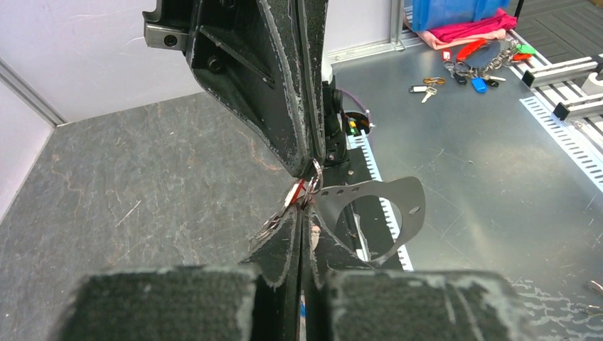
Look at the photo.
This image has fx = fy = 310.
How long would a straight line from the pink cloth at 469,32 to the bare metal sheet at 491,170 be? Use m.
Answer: approx 0.440m
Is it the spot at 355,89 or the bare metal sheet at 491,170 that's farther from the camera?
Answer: The spot at 355,89, it's more distant.
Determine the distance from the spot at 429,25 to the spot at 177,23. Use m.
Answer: Best guess: 0.827m.
